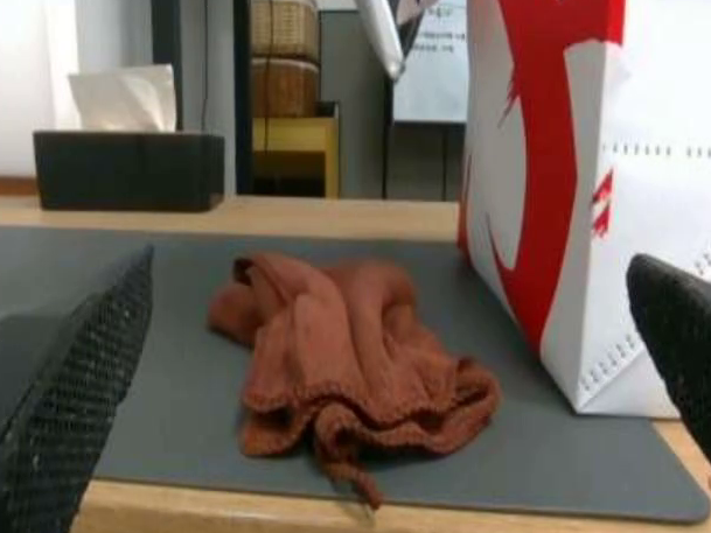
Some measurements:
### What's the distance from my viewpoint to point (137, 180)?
The camera is 30.7 in from point (137, 180).

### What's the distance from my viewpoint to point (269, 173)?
The camera is 94.0 in from point (269, 173).

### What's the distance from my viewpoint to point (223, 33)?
The camera is 48.9 in from point (223, 33).

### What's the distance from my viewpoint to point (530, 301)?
The camera is 13.6 in from point (530, 301).

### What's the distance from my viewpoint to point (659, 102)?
The camera is 10.4 in from point (659, 102).

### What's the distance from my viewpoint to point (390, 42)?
The camera is 38.4 in from point (390, 42).

